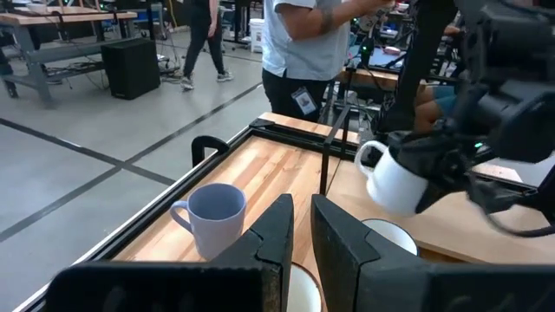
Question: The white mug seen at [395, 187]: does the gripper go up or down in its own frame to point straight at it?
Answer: down

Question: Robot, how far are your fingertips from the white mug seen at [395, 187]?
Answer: 34 cm

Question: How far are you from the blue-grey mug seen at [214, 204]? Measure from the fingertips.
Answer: 38 cm

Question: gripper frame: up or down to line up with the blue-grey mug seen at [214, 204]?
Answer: down

